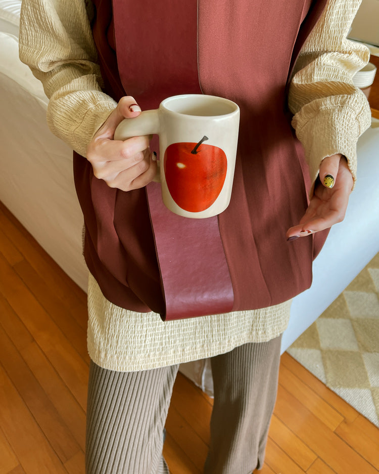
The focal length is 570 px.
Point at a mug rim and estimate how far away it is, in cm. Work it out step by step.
Location: (202, 95)
Opposite edges: (160, 103), (239, 108)
Span in pixels = √((239 - 160)² + (108 - 103)²) = 79 px
Physical span ≈ 8.5 cm
Depth = focal length × physical span / span in pixels = 570 × 8.5 / 79 = 61.3 cm
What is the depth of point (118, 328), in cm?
85.4
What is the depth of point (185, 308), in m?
0.757
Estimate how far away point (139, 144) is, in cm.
62.4
